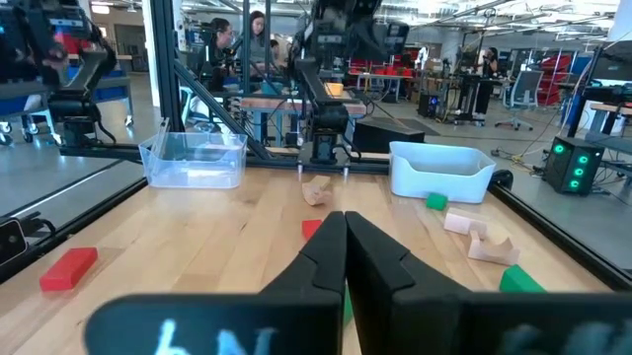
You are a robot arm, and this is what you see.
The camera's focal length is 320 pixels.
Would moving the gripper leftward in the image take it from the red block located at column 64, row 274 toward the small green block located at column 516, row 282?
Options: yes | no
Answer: no
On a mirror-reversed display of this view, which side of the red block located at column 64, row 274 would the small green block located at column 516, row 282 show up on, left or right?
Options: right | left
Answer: left
